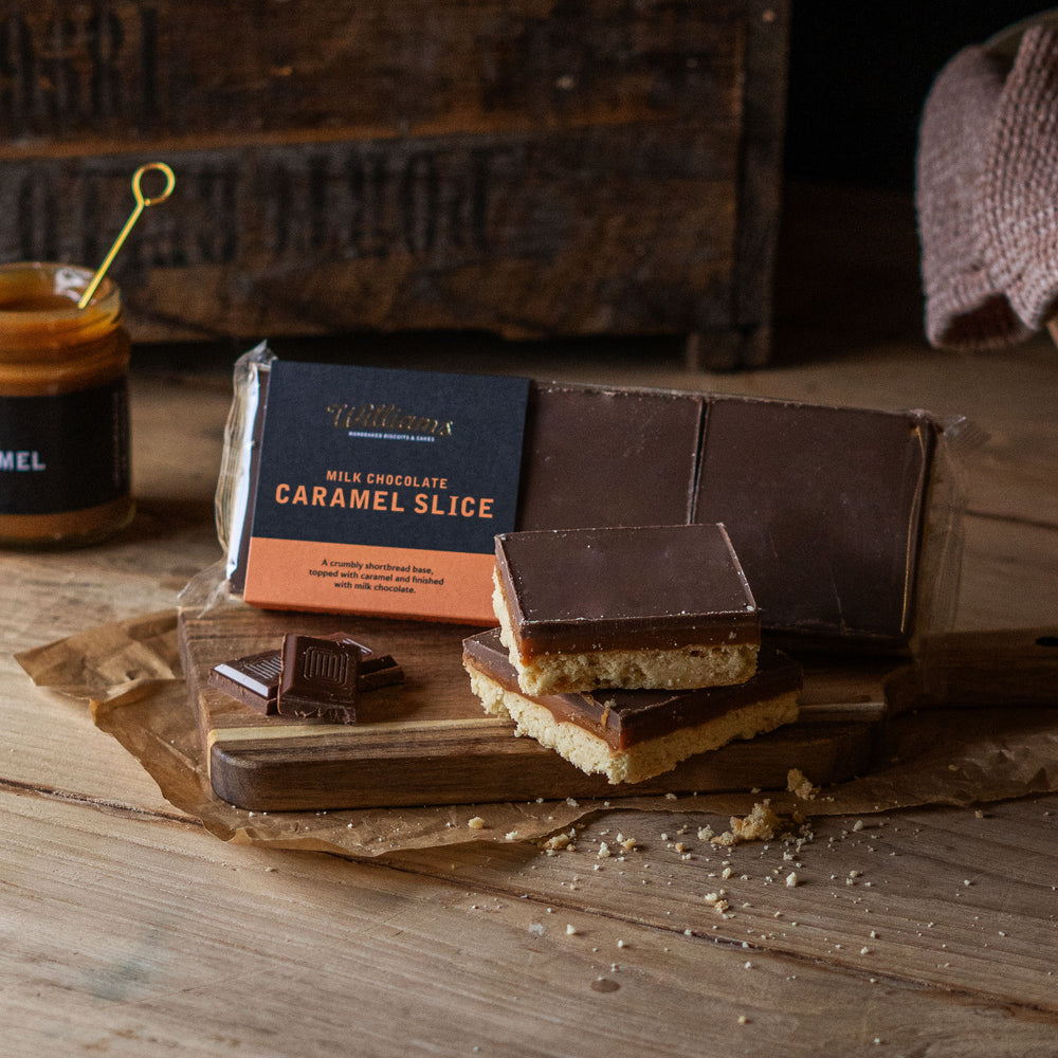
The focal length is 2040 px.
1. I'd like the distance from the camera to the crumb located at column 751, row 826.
55.1 centimetres
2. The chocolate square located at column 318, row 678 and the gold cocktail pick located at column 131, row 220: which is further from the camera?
the gold cocktail pick
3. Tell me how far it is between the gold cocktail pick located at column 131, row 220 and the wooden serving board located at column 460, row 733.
22.5 centimetres
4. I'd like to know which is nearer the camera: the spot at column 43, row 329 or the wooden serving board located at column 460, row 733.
the wooden serving board located at column 460, row 733
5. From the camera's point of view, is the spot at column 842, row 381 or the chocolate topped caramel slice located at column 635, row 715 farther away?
the spot at column 842, row 381
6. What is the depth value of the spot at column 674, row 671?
54.3 centimetres
